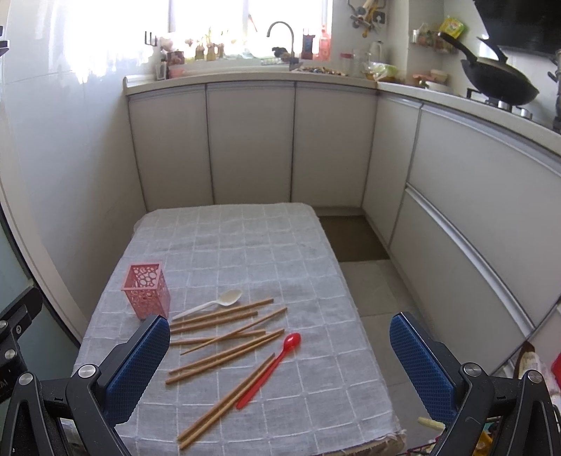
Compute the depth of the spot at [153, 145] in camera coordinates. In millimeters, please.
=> 1089
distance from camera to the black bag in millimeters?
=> No black bag in this image
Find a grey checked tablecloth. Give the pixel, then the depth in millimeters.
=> [245, 241], 722 mm
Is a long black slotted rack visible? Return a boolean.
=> False
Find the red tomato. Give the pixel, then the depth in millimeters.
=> Not in the image
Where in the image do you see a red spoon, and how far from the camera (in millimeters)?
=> [271, 368], 416 mm
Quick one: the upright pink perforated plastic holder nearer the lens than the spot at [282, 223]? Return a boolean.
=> True
